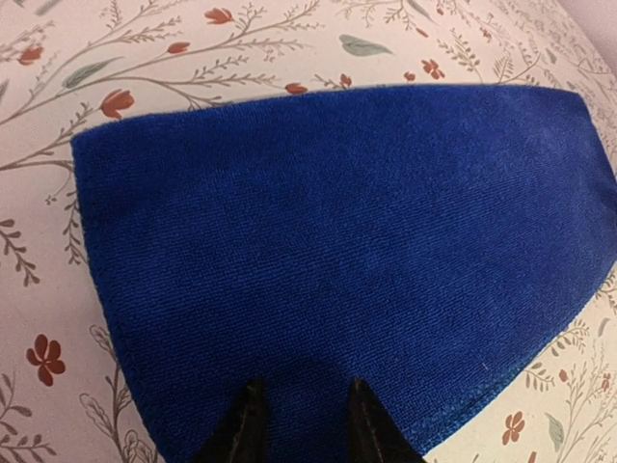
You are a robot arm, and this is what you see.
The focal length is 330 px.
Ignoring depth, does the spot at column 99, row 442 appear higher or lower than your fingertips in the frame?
lower
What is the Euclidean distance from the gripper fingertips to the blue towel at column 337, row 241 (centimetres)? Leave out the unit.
5.2
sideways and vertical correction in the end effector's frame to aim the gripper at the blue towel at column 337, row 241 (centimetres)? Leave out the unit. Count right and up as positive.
[1.1, 3.4]
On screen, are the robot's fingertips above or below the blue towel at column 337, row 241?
below
